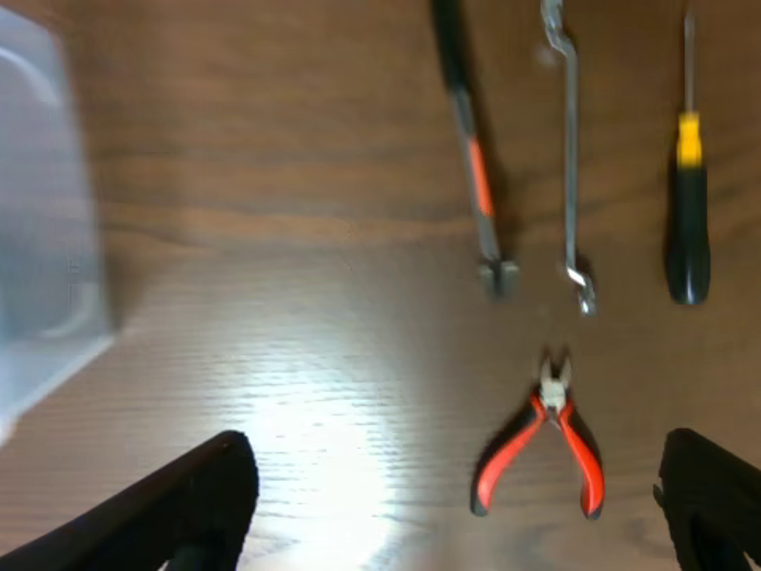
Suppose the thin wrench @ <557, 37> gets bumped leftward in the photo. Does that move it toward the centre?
Yes
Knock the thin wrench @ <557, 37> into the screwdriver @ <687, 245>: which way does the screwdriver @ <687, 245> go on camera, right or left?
Right
